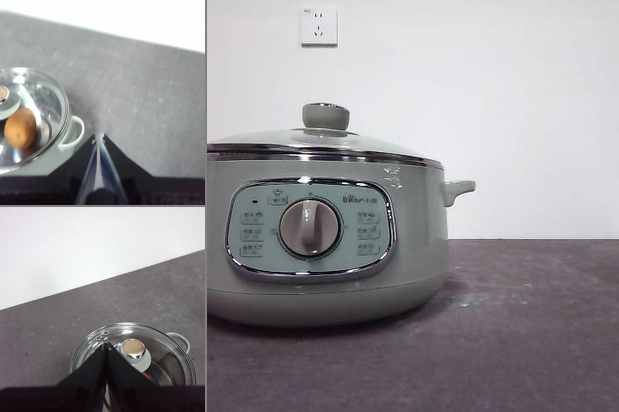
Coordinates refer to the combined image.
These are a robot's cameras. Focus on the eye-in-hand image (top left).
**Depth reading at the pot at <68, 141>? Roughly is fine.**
About 15in.

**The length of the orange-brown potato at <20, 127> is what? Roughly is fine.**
About 4in.

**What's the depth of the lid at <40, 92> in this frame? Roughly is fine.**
About 18in.

